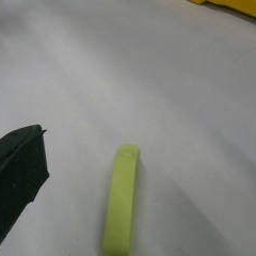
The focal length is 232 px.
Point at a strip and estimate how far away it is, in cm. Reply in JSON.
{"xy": [122, 205], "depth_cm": 12.4}
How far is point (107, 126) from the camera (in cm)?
16.8
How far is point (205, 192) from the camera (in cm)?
13.4
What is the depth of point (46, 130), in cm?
16.8
